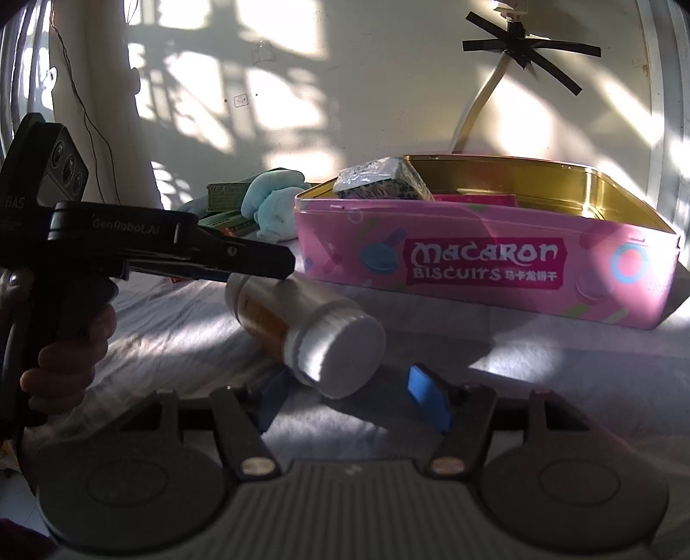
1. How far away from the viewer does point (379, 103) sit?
0.456 m
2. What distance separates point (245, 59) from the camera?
0.461 m
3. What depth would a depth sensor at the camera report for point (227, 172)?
0.616 m
